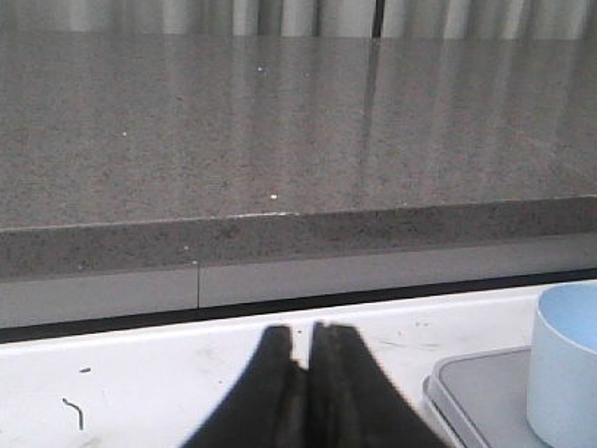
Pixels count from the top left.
Input: Camera distance of pixel 344,32? Answer in centimeters. Don't use digits.
Output: one hundred twenty-one centimetres
Input: How far back from the lens is pixel 354,49? Answer in centimeters. Don't use digits.
Output: one hundred thirteen centimetres
Input: Now determine: pixel 485,167 or pixel 226,346, which is farther from the camera?
Output: pixel 485,167
Input: camera to pixel 464,328 distance pls
Answer in centimeters. Don't use digits.
Output: sixty-one centimetres
Input: Where along the depth axis is pixel 454,49, counting from the camera? Answer in centimeters. Don't use digits.
Output: one hundred eighteen centimetres
Input: How far away from the viewer does pixel 47,256 sit? Answer in centimeters. Don't use digits.
Output: fifty-four centimetres
Input: How far does pixel 485,167 sit from pixel 454,49? Answer in centimeters. Don't use digits.
Output: fifty-five centimetres
Input: how far between pixel 47,256 and pixel 344,32
Answer in centimeters. Don't use digits.
Output: eighty centimetres
